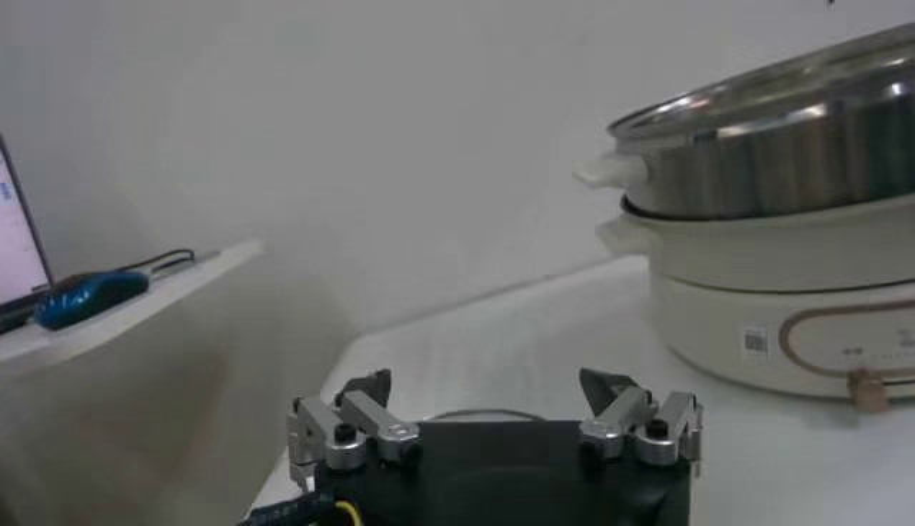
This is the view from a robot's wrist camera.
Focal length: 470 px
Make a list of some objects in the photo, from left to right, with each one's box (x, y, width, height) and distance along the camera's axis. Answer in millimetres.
laptop: [0, 136, 51, 196], 632 mm
blue computer mouse: [34, 270, 115, 60], 414 mm
white electric cooker: [576, 24, 339, 386], 297 mm
stainless steel steamer pot: [579, 24, 336, 196], 265 mm

